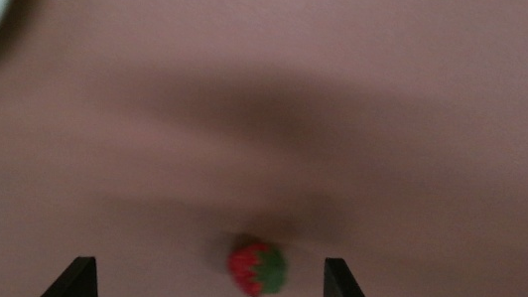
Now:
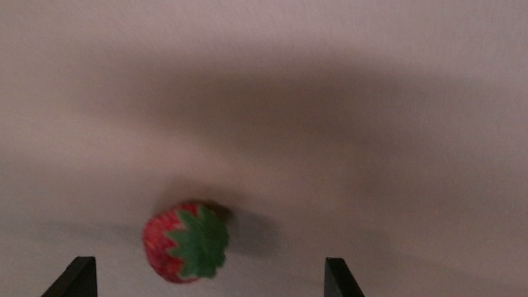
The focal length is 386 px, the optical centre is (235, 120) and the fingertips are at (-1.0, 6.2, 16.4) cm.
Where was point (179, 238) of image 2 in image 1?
[258, 271]
